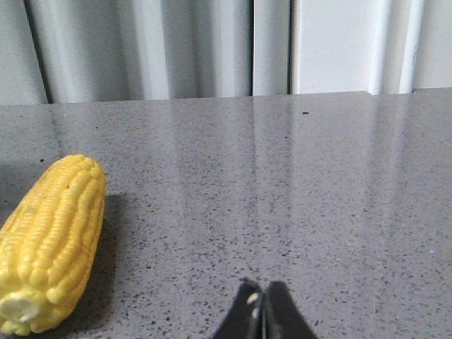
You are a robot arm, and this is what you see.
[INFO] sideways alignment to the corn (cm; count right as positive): -10.6
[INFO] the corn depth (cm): 21.1
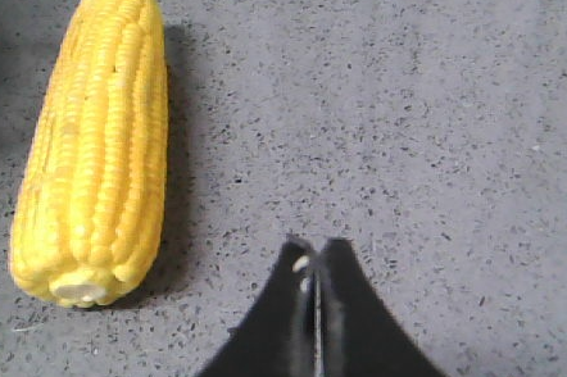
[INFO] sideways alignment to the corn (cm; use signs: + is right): -7.9
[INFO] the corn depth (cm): 23.0
